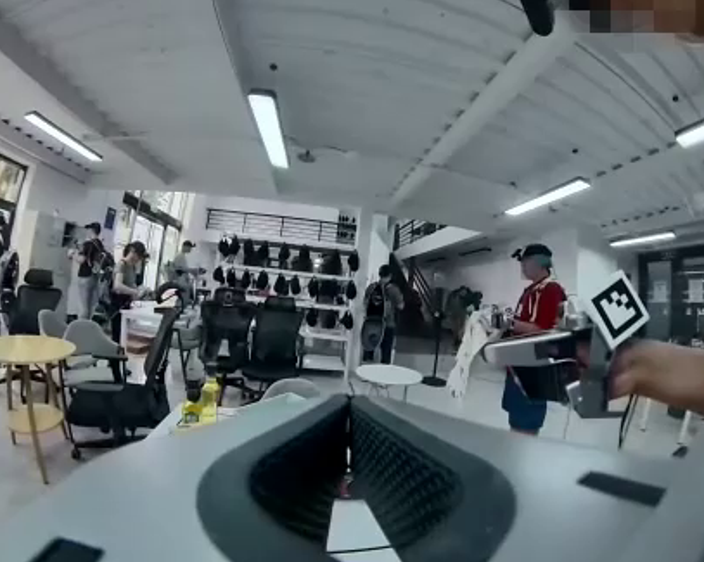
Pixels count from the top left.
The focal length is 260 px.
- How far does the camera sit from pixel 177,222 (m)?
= 5.096
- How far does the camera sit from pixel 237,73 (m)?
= 1.450
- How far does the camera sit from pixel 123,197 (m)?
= 4.425
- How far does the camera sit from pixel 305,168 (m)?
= 3.453
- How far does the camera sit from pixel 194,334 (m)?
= 2.599
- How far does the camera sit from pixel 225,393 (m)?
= 2.534
